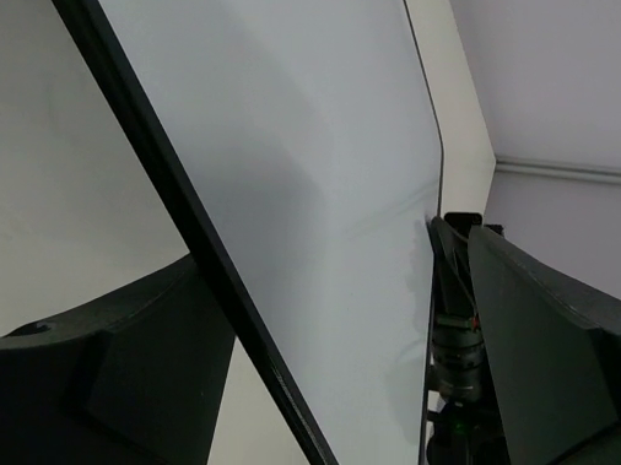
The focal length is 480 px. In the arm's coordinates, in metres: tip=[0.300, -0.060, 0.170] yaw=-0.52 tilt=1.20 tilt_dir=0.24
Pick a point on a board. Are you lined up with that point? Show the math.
Board: pixel (287, 122)
Going straight down, the gripper lands at: (59, 183)
Offset right in the image ≈ 0.002 m
Offset up in the image ≈ 0.033 m
Image right, in the arm's axes = (cos(yaw), sin(yaw)) = (cos(-0.52), sin(-0.52)) = (0.868, -0.497)
Image up, in the arm's axes = (-sin(yaw), cos(yaw)) = (0.497, 0.868)
Move = offset right · image right + offset up · image up = 0.002 · (0.868, -0.497) + 0.033 · (0.497, 0.868) = (0.018, 0.028) m
Target = tip + move = (0.300, -0.060) + (0.018, 0.028) = (0.318, -0.032) m
Distance to move = √(0.018² + 0.028²) = 0.033 m
Lined up (within 0.02 m)? 0.033 ≥ 0.02, so no
